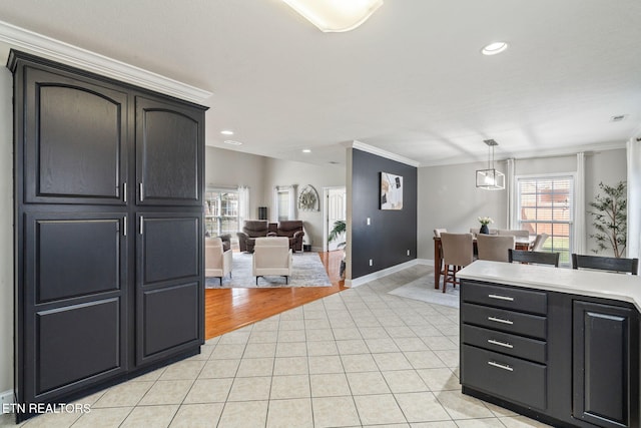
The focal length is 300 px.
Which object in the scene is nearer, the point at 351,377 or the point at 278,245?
the point at 351,377

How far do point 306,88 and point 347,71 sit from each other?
0.48 meters

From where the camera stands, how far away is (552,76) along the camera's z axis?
2.40m

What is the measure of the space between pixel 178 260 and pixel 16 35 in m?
1.74

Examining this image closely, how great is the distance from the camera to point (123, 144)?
2.17m

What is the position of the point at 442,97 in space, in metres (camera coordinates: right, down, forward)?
(1.18, -1.13, 2.87)

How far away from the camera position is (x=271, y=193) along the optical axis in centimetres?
1097

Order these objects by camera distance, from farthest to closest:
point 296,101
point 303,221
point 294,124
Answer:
point 303,221 → point 294,124 → point 296,101

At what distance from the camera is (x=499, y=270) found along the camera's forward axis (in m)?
2.13

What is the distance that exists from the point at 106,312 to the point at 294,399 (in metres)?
1.47

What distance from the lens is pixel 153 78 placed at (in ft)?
7.68

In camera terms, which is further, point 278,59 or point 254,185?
point 254,185

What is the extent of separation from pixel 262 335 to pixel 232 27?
2.71 metres

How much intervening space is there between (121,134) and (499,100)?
3.38 m

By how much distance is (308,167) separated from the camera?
32.4ft

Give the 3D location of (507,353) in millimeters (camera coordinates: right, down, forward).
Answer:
(1181, 880, 1866)

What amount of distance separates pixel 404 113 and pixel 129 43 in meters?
2.63

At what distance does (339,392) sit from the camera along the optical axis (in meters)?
2.11

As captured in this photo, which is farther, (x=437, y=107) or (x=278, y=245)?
(x=278, y=245)

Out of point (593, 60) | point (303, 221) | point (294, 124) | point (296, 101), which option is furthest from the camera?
point (303, 221)

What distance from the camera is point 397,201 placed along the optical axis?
614 cm

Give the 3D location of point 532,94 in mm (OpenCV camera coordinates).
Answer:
(2003, -1127, 2791)

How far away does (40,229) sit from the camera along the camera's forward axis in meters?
1.83
